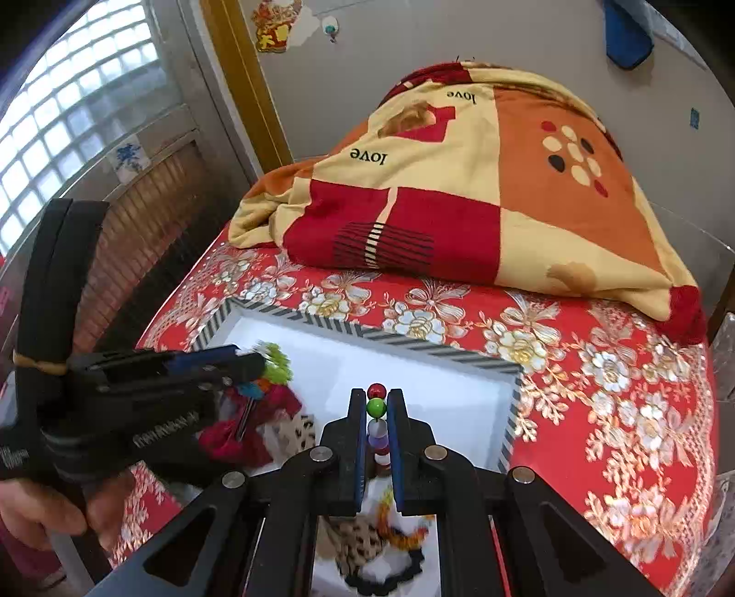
Prompt: How do the surface at [285, 146] and the surface at [499, 230] compare, which is closer to the camera?
Response: The surface at [499, 230].

Prompt: Which is closer: the surface at [222, 372], the surface at [239, 323]?
Response: The surface at [222, 372].

Prompt: How far from the surface at [379, 259] is the surface at [285, 146]?
Response: 59.8cm.

Prompt: Give me the depth of the surface at [379, 259].
Response: 31.1cm.

